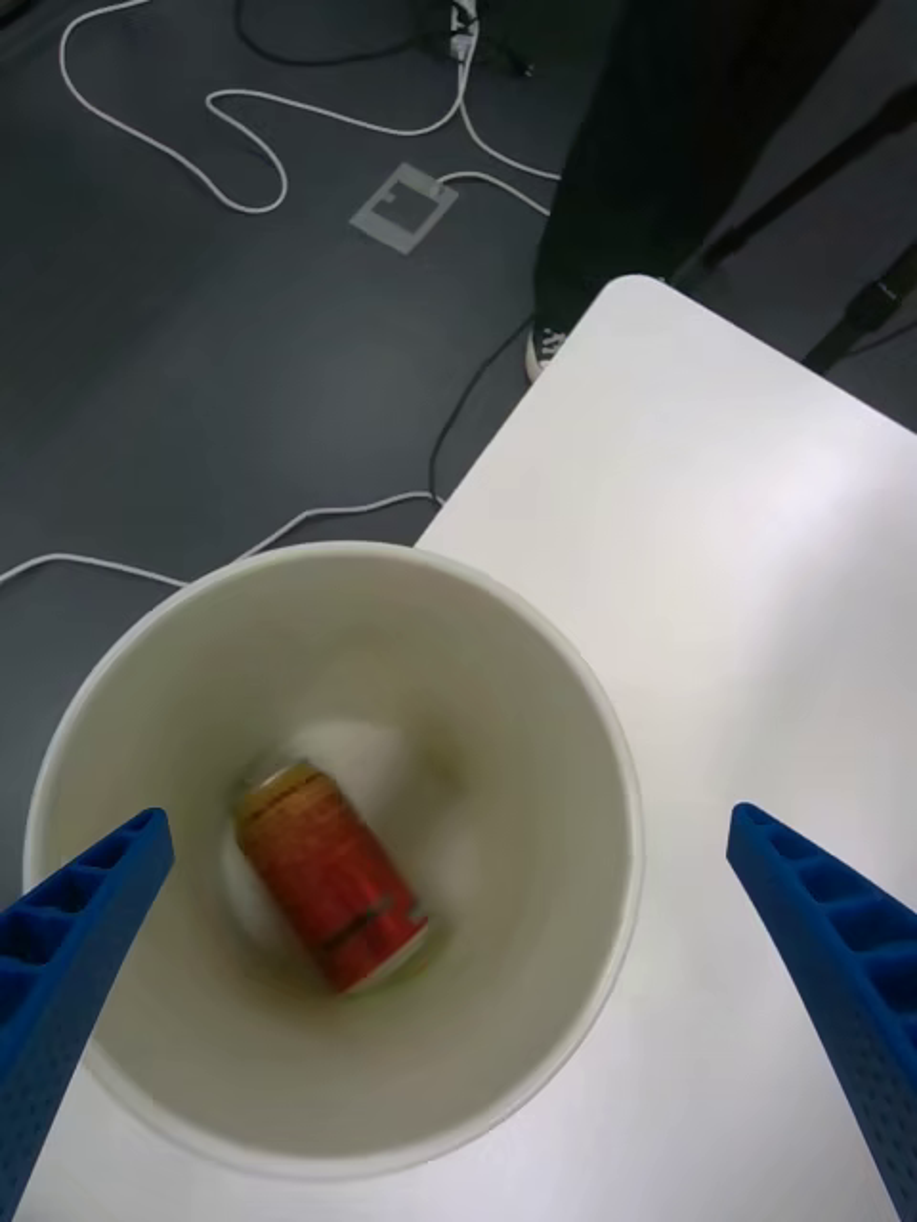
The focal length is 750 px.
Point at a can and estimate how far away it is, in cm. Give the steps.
Position in the image: (333, 879)
Edge pixels: (264, 781), (387, 965)
Size in the image = √((387 − 264)² + (965 − 781)²) = 221 px
Real size ≈ 10.7 cm
Depth = focal length × real size / size in the image = 750 × 10.7 / 221 = 36.3 cm
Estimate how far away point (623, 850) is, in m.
0.269
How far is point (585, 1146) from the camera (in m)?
0.441
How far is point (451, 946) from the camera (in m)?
0.381
